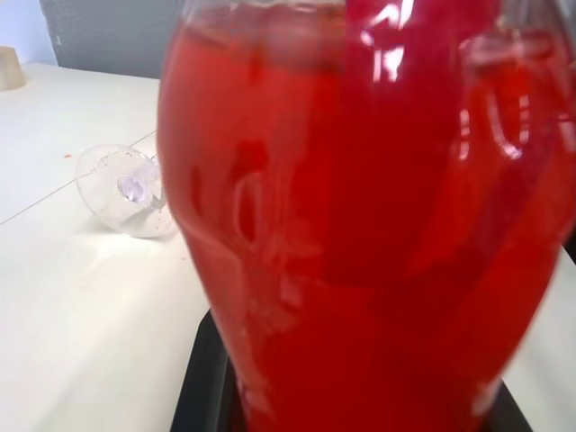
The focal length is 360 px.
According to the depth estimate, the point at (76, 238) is 28cm from the camera.
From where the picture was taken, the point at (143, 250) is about 27cm away.
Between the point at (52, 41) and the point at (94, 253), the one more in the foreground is the point at (94, 253).
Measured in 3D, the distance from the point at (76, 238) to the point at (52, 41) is 71cm.
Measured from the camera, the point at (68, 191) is 34cm away.
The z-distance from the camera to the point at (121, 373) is 19cm.
